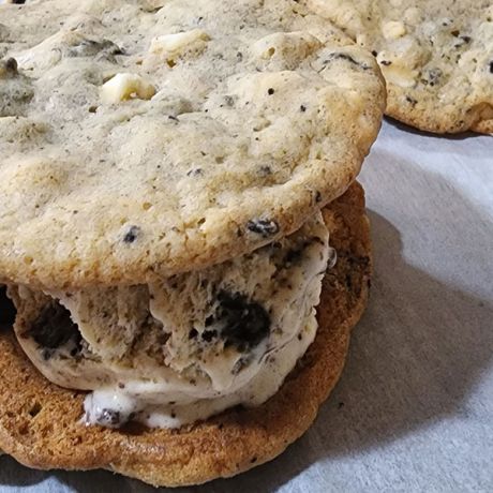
**Question:** What's the camera's distance to the point at (x=269, y=379), in centimeters? Roughly is fine. Don't use digits.
**Answer:** Twenty-two centimetres.

**Question:** Is the white chocolate chip seen at (x=178, y=41) less than 12 centimetres out from the lens?
**Answer:** No.

**Question:** What's the depth to the cookies and cream ice cream, in centimeters? Roughly is fine. Don't use digits.
**Answer:** Twenty-one centimetres.

**Question:** Camera distance of the point at (x=257, y=344), in centimeters? Roughly is fine. Don't use digits.
**Answer:** Twenty-one centimetres.

